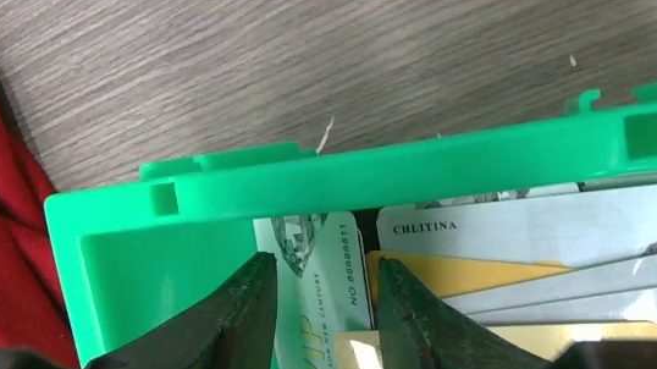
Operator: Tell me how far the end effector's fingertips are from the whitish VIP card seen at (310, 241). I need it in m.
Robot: 0.02 meters
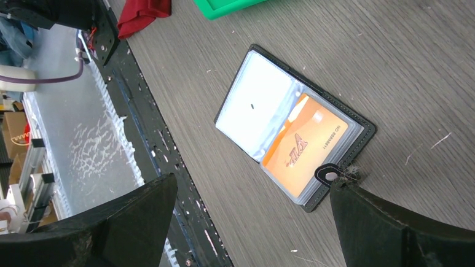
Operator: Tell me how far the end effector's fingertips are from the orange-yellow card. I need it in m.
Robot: 0.11 meters
